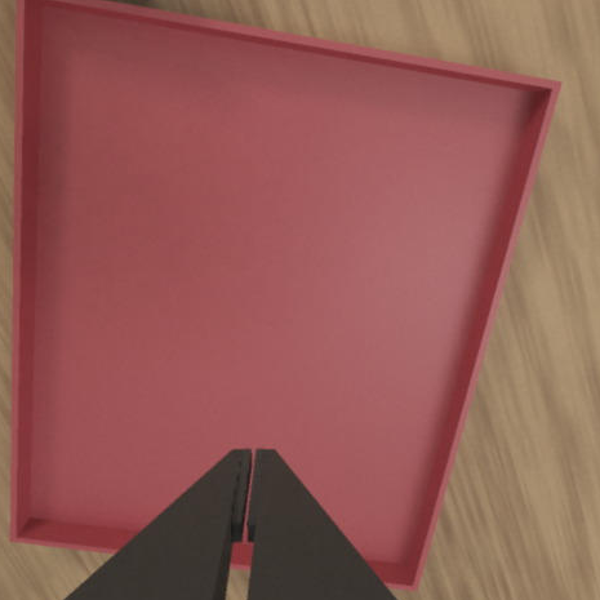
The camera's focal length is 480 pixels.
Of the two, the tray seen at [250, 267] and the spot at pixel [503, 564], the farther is the spot at pixel [503, 564].
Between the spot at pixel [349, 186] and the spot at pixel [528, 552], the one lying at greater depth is the spot at pixel [528, 552].
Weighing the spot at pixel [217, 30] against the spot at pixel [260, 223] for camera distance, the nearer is the spot at pixel [217, 30].
